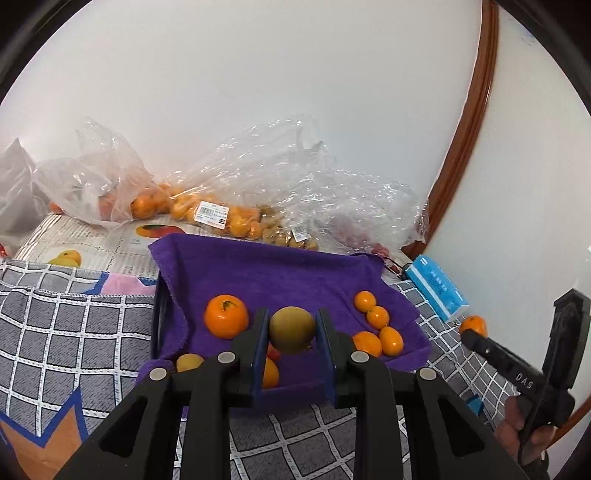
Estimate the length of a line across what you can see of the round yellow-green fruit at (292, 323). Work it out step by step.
Real size ≈ 2.5 cm
Edges: (292, 306), (292, 354)
Size in pixels = 354 - 306 = 48 px
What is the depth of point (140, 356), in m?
0.15
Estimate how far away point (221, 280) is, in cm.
27.2
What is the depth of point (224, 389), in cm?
6.3
